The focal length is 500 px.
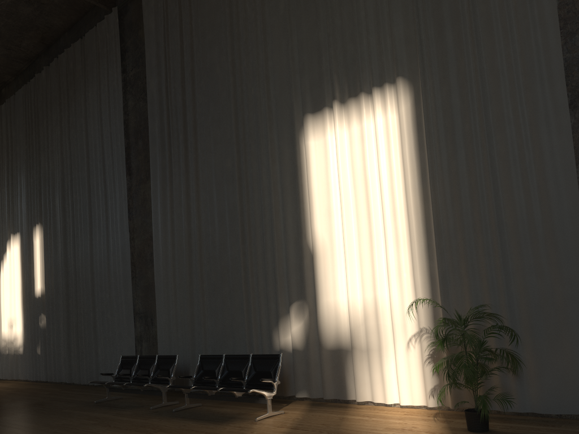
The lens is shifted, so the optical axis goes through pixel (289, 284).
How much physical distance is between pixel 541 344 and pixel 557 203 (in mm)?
1559

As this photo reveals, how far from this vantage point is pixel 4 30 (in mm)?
13037

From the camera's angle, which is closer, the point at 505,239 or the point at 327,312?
the point at 505,239

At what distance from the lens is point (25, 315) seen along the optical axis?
1443cm

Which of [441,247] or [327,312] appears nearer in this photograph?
[441,247]

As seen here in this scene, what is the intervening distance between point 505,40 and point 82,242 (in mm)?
10187

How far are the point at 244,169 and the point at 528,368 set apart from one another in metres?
5.40

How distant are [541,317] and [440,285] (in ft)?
3.91

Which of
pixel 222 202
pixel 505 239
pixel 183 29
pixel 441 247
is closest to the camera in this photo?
pixel 505 239

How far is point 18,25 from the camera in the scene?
42.2 ft

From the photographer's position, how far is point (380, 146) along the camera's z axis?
685 centimetres

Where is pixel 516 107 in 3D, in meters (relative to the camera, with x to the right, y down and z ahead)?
(2.61, -2.04, 5.71)

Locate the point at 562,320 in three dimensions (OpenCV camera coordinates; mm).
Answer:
(2968, 398, 5406)

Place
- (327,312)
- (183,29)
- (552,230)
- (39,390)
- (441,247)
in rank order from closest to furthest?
(552,230) → (441,247) → (327,312) → (183,29) → (39,390)

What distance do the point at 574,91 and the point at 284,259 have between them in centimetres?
447

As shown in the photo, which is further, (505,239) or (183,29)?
(183,29)

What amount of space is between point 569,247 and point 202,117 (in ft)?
22.1

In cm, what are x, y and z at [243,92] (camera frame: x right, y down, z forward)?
(-80, -334, 865)

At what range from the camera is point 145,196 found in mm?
10821

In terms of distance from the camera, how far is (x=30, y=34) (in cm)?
1328

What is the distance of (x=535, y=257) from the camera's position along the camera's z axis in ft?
18.3

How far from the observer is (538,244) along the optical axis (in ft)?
18.2

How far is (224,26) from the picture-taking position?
29.4 feet
